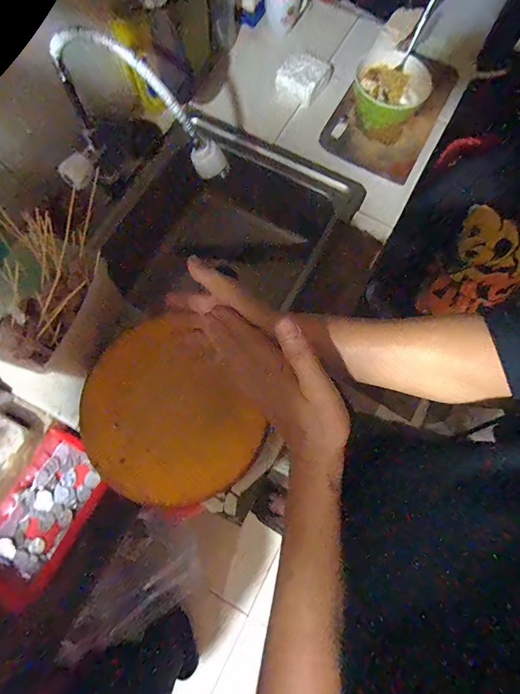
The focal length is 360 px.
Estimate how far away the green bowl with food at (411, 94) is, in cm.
73.6
